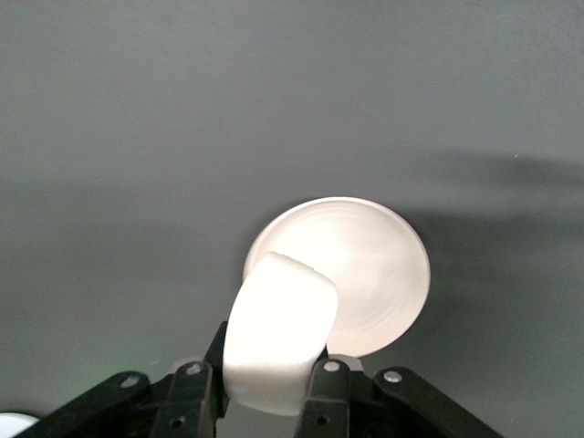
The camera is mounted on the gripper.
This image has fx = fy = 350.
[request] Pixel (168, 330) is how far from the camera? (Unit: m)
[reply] 0.443 meters.
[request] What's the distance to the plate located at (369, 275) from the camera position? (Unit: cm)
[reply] 39.6 centimeters.
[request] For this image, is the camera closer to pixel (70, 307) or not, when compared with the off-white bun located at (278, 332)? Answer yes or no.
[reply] No.
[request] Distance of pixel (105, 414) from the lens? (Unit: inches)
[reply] 3.8 inches.
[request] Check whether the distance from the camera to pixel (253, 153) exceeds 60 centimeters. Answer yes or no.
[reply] No.
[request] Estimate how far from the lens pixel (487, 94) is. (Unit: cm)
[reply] 33.4 centimeters.
